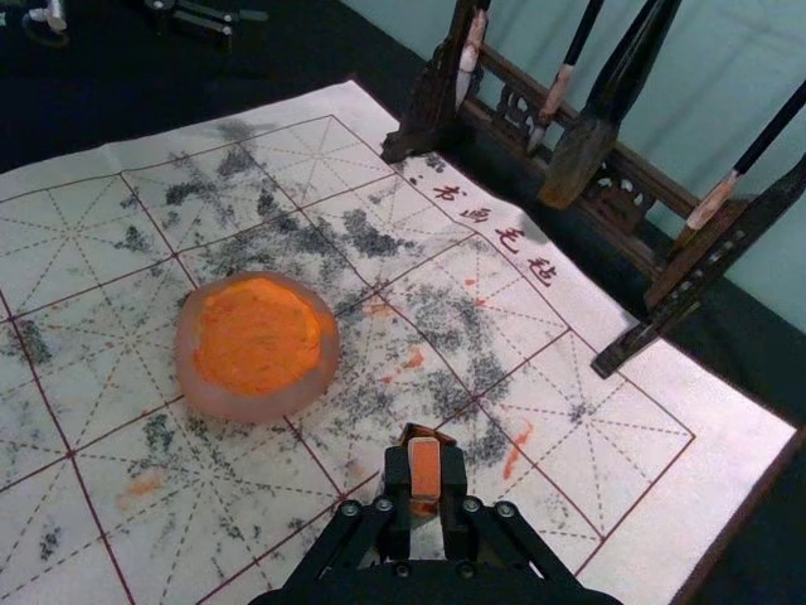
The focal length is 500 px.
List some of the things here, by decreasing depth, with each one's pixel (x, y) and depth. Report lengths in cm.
- calligraphy brush: [470, 51], 36.0 cm
- white calligraphy practice mat: [457, 315], 33.2 cm
- dark wooden brush stand: [616, 203], 32.5 cm
- calligraphy brush: [557, 91], 31.6 cm
- calligraphy brush: [579, 151], 30.1 cm
- bowl of orange paint: [251, 347], 28.4 cm

